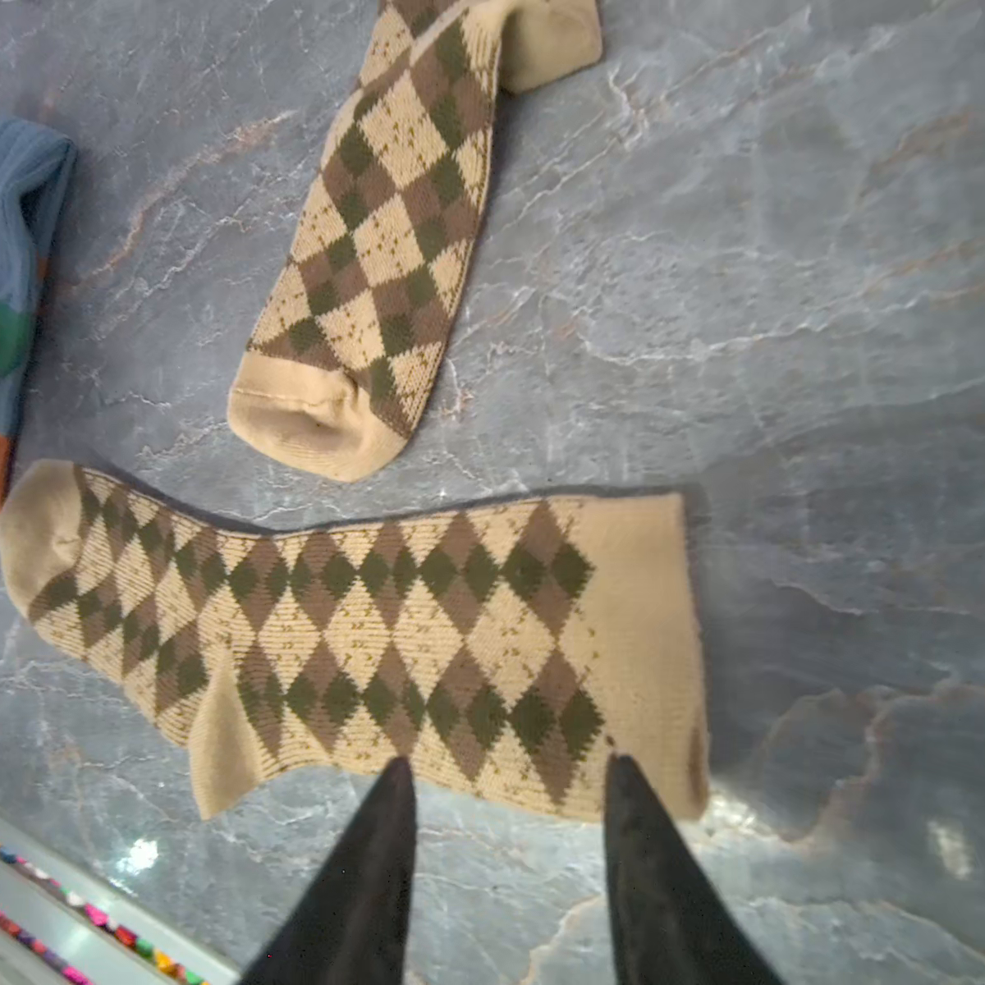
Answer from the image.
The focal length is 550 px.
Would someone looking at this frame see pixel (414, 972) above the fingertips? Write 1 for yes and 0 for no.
0.
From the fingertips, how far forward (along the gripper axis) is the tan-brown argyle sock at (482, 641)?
Roughly 2.4in.
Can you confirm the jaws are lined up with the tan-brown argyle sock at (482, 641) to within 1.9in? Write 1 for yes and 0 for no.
1
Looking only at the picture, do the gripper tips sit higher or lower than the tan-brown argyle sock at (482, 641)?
Lower.
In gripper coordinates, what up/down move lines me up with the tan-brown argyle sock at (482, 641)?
0.9in down.
